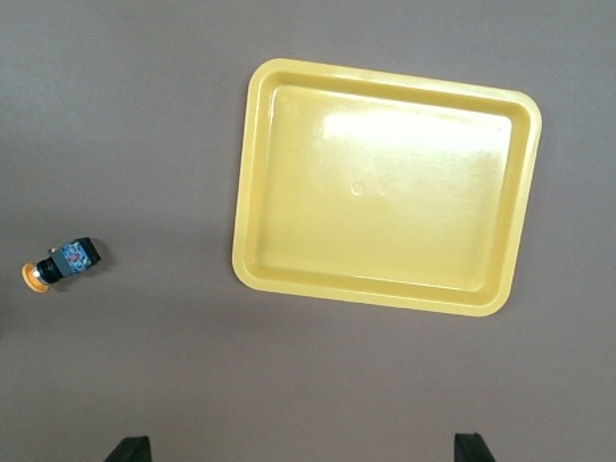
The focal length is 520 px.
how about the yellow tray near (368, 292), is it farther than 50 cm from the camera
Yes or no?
yes
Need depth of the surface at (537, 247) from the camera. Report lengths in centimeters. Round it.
about 61 cm
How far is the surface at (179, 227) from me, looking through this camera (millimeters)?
about 635 mm
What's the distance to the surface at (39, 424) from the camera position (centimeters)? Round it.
about 68 cm
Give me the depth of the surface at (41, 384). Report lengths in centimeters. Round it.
about 67 cm
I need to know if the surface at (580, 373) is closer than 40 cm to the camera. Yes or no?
no
